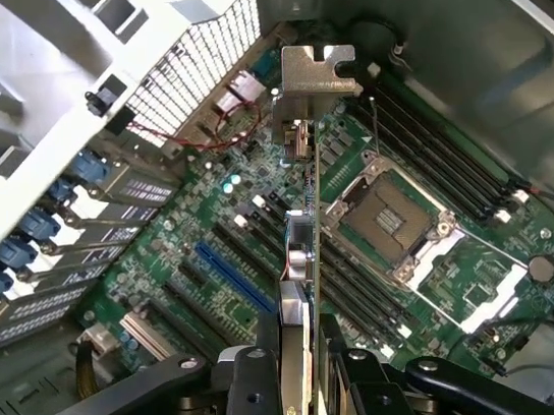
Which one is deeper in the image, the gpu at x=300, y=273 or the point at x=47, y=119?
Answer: the point at x=47, y=119
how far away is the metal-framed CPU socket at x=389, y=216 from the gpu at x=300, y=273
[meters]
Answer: roughly 0.185 meters
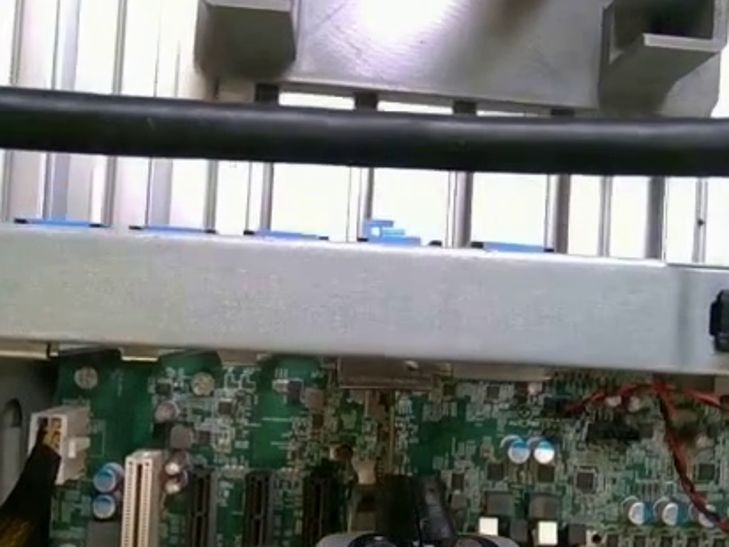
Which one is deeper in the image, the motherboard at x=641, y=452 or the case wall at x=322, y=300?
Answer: the motherboard
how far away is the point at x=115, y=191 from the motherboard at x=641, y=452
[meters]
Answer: roughly 0.222 meters
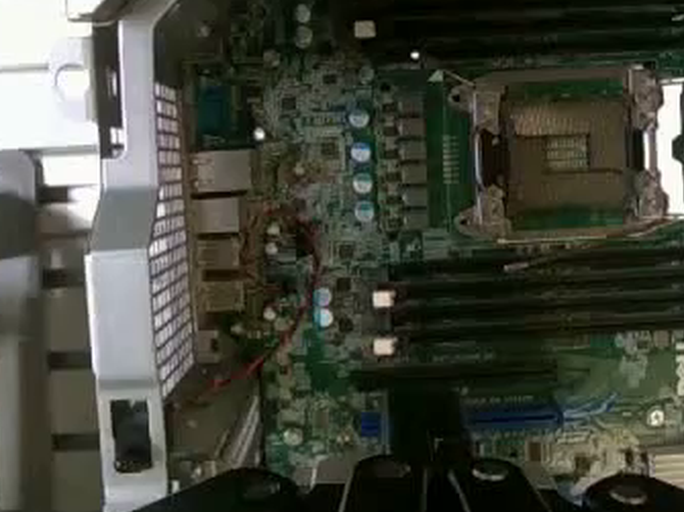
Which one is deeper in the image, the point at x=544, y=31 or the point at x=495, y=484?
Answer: the point at x=544, y=31
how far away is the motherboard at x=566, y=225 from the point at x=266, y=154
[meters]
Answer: roughly 0.137 meters
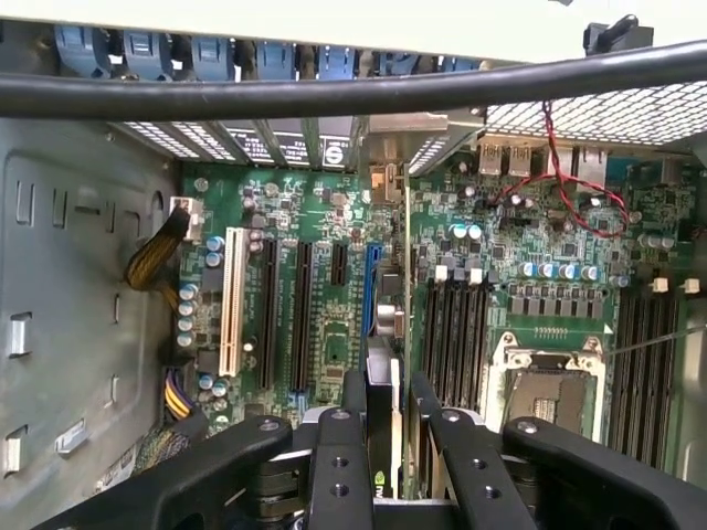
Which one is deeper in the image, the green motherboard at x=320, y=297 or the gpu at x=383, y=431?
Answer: the green motherboard
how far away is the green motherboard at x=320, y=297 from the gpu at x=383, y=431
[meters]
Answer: roughly 0.138 meters
